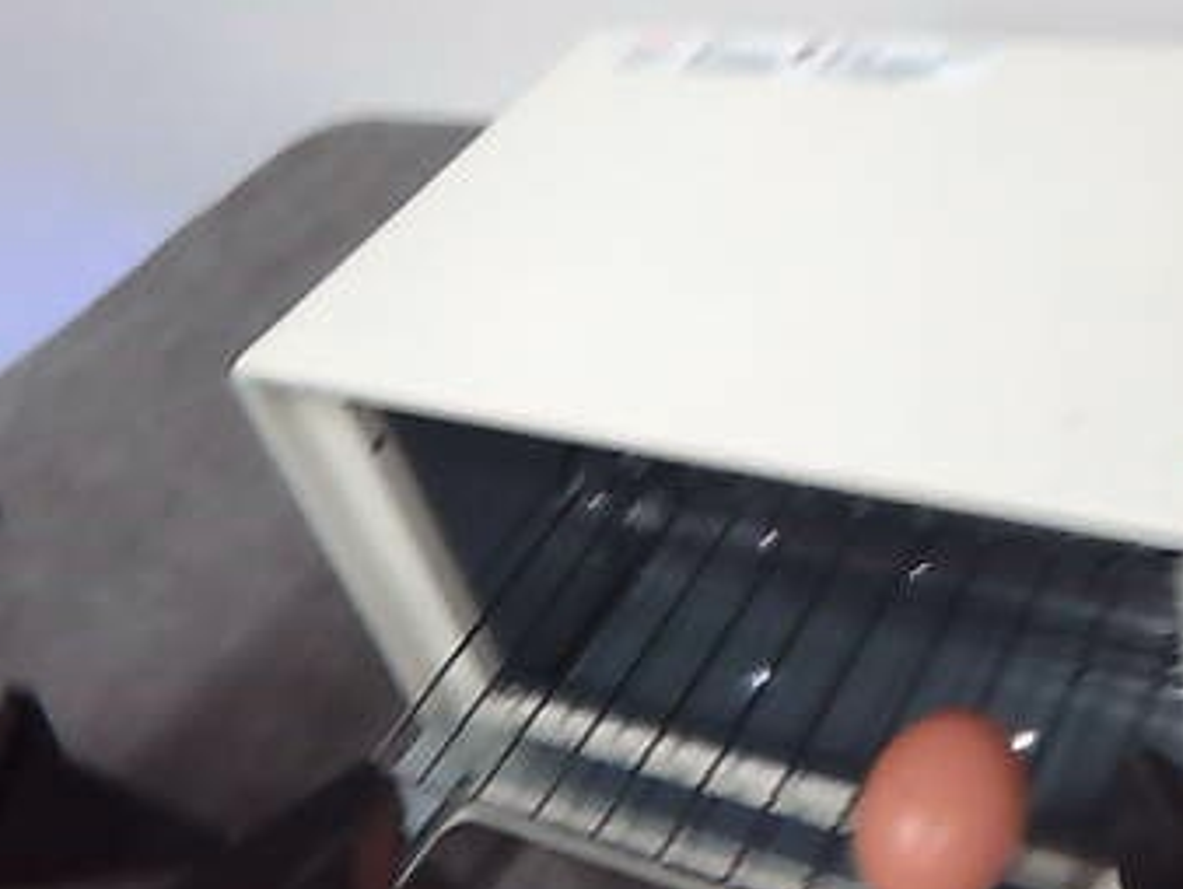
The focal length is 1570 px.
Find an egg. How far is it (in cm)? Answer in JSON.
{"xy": [939, 827], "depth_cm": 42.4}
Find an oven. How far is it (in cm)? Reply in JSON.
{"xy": [799, 397], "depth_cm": 39.7}
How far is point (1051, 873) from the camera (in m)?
0.458
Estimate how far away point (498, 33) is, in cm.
93.5
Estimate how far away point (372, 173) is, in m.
1.002
